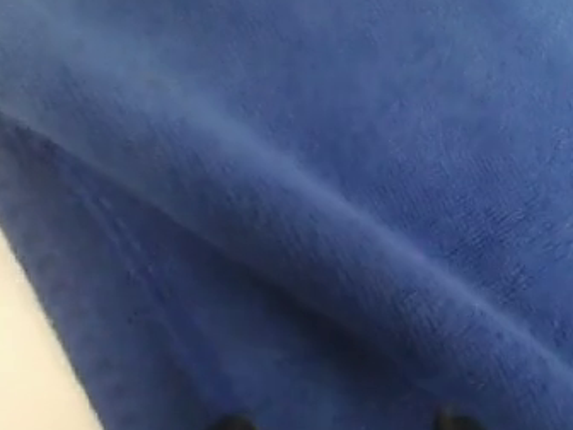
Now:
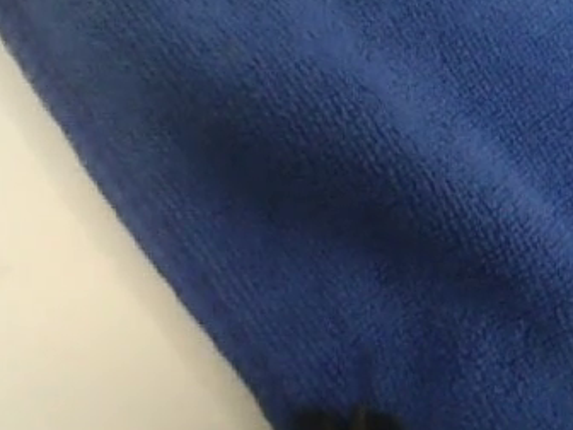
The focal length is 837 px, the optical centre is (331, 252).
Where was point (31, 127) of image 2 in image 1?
out of view
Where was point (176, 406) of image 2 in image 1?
out of view
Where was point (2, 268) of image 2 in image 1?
out of view
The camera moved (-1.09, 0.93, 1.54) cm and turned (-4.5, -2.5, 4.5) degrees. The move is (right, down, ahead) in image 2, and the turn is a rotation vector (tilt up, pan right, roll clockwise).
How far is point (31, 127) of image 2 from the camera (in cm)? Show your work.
Match in image 1: out of view, so can't triangulate
Depth by eye ~ 13.3 cm
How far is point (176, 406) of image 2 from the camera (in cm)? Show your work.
Match in image 1: out of view, so can't triangulate
Depth by eye ~ 13.0 cm
